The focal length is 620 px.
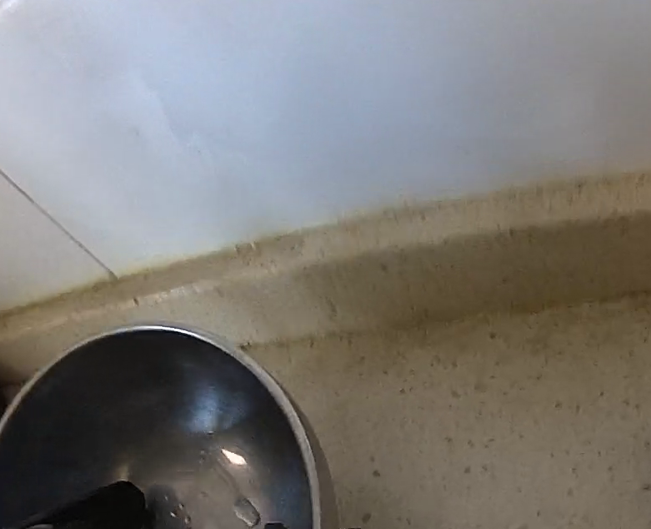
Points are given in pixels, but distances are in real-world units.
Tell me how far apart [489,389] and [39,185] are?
0.18 metres

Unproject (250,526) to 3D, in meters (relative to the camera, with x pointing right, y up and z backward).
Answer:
(-0.021, -0.071, -0.159)

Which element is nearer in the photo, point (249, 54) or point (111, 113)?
point (249, 54)

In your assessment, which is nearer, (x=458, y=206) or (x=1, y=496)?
(x=1, y=496)

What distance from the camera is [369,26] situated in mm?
153

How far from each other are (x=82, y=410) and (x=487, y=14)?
6.05 inches

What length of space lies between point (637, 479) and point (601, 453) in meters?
0.01

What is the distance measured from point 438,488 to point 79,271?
17.2 centimetres

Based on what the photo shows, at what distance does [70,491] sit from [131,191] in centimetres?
10.4

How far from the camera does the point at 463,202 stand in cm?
19.6

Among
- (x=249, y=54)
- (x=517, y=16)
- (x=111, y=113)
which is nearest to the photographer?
(x=517, y=16)

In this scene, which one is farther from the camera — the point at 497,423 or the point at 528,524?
the point at 497,423

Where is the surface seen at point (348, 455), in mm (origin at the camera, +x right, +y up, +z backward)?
(8, -65, -204)

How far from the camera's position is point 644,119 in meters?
0.16

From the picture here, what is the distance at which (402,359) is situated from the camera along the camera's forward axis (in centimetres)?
22.0

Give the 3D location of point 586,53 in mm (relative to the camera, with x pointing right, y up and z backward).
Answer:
(67, 58, -147)

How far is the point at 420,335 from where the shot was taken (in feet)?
0.73

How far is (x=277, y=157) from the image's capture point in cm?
19.4

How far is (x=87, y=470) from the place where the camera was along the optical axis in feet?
0.55

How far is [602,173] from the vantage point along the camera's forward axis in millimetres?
177

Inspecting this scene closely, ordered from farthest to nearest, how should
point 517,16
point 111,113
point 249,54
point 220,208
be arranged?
point 220,208, point 111,113, point 249,54, point 517,16

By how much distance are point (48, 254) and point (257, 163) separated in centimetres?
11.0

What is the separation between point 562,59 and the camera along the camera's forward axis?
0.494 ft
